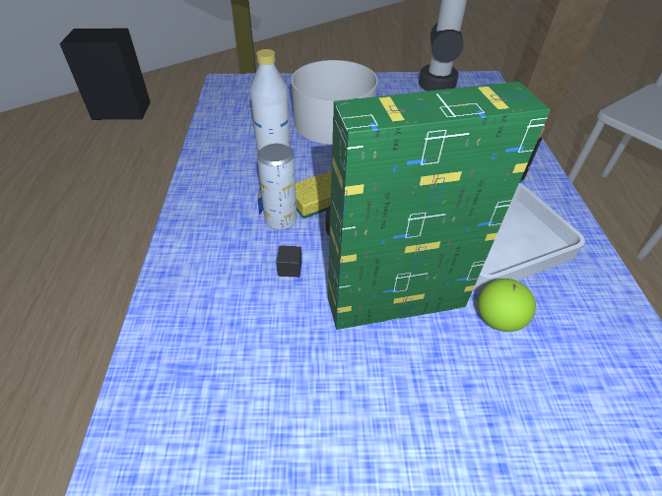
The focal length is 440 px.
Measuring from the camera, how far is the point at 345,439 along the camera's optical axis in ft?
1.593

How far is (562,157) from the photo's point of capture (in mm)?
2274

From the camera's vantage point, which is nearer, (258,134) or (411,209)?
(411,209)

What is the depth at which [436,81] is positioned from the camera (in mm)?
997

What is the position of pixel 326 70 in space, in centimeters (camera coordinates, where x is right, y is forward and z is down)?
(-1.0, 92.9, -37.7)

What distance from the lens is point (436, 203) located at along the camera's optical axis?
44.6cm

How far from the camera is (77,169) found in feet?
6.984

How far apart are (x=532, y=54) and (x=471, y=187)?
155.0 cm

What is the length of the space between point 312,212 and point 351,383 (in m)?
0.300

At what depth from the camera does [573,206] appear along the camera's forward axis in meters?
0.762

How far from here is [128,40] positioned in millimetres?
2269

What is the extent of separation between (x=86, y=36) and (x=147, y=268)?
213.1 cm

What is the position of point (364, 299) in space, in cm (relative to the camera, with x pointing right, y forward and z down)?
(4.2, 54.4, 6.4)

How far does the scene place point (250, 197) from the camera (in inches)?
29.89

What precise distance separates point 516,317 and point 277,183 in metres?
0.363

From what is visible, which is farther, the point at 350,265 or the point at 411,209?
the point at 350,265

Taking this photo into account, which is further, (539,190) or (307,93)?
(307,93)
